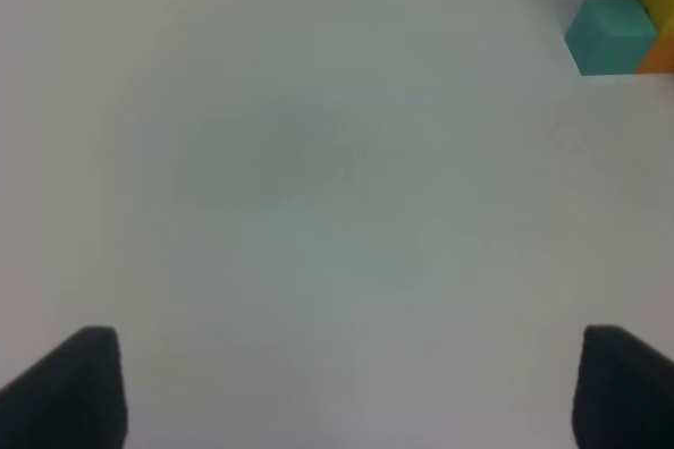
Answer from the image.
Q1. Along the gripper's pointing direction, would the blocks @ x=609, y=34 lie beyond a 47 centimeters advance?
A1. Nope.

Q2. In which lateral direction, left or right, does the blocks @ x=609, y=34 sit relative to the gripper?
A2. Right.

